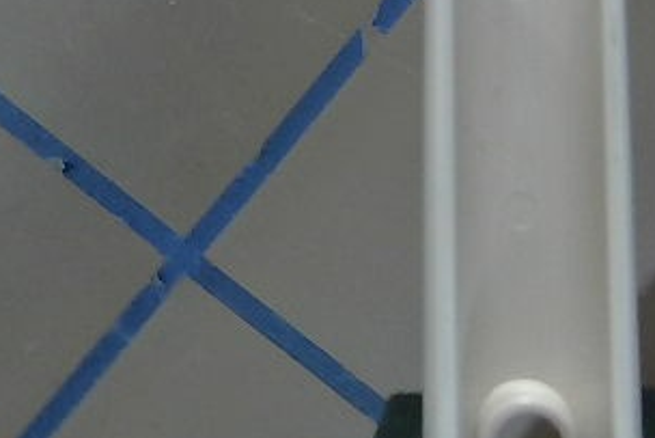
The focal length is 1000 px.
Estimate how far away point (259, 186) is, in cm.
39.8
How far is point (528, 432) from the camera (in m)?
0.417
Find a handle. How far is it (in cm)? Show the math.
Location: (531, 225)
Endpoints: (428, 234), (631, 231)
Size in the image = sqrt((631 - 428)^2 + (234 - 231)^2) = 203 px
Physical size: about 3.1 cm
Distance from the camera = focal length * physical size / size in the image = 1000 * 3.1 / 203 = 15.3 cm
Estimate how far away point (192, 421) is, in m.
0.403
